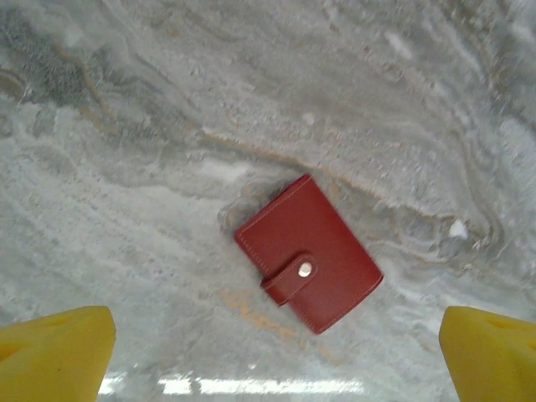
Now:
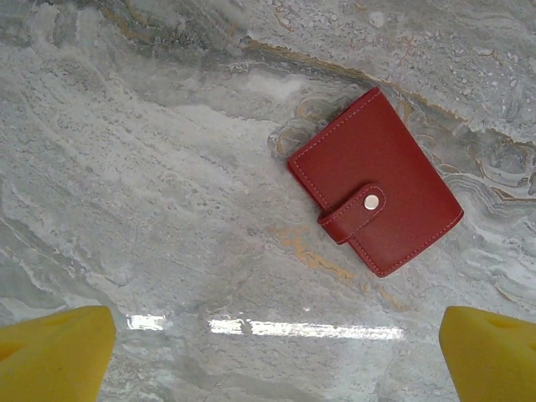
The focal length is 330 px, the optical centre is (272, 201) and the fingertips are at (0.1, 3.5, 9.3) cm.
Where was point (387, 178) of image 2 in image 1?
[318, 249]
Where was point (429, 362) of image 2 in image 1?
out of view
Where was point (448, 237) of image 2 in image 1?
[374, 297]
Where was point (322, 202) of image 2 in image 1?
[264, 269]
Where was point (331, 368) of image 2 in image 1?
out of view
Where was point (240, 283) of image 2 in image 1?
[191, 343]
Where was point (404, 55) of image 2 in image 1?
[331, 147]
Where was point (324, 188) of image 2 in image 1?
[266, 256]
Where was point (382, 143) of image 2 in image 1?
[313, 219]
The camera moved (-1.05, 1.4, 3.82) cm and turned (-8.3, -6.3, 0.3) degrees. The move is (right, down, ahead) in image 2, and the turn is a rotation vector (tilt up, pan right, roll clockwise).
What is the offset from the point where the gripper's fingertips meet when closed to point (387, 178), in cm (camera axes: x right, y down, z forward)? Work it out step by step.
In image 1: (318, 249)
Lens distortion: small
With the camera's turn undone = (318, 249) rotated by (8.3, 6.3, -0.3) degrees = (355, 201)
Parallax in x = 355 - 387 = -32 px
Pixels from centre = 355 - 272 = 83 px
Depth = (focal length * move right - pixels from centre * move ahead) / parallax = (330 * (-1.05) - 83 * 3.82) / (-32) = (-346.5 - 317.06) / (-32) = -663.56 / (-32) = 20.7 cm
Right of the camera = (x - centre x) * depth / focal length = (387 - 272) * 20.7 / 330 = 7.2 cm
Down from the camera = (y - centre y) * depth / focal length = (178 - 201) * 20.7 / 330 = -1.4 cm
Offset = (right, down, depth) - fingertips = (7.2, -1.4, 20.7) - (0.1, 3.5, 9.3) = (7.1, -4.9, 11.4) cm
Between the fingers? no
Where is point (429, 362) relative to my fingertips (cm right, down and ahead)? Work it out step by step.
In image 1: out of view, so can't triangulate
Depth ~ 25.5 cm
Right of the camera ~ 12.3 cm
Down from the camera ~ 12.6 cm
Offset = (right, down, depth) - fingertips = (12.3, 12.6, 25.5) - (0.1, 3.5, 9.3) = (12.2, 9.1, 16.2) cm
Between the fingers? no
